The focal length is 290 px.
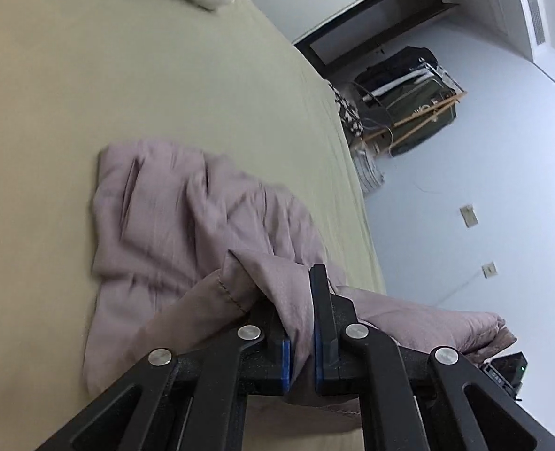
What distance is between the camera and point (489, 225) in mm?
1535

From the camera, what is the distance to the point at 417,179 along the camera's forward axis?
2.08 meters

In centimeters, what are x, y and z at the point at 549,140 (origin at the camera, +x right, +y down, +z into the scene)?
(196.9, -57.5, 134.2)

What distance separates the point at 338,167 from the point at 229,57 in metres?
0.58

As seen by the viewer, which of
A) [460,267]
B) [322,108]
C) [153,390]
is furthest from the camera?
[460,267]

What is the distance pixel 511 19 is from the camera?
4.791 ft

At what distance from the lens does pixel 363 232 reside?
3.348 feet

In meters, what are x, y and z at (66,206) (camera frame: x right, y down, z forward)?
(-0.243, -0.016, 0.267)

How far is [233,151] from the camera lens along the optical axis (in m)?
0.60

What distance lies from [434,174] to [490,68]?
1316 millimetres

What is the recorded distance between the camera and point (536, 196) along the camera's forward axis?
1.34 meters

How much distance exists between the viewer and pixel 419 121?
6.808ft

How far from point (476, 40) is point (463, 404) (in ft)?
11.33

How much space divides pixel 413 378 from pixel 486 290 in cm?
185.6

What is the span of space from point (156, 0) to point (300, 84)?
0.75 m

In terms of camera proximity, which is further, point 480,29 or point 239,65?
point 480,29

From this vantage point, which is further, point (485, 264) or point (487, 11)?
point (487, 11)

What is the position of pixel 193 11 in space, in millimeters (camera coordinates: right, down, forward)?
(-269, -624, 664)

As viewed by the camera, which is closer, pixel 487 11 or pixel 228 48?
pixel 228 48

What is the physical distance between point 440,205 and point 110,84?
207.0 cm

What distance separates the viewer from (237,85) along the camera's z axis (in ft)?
2.35

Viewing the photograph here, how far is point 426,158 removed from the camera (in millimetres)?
2080

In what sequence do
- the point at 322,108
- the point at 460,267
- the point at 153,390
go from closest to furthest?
the point at 153,390, the point at 322,108, the point at 460,267
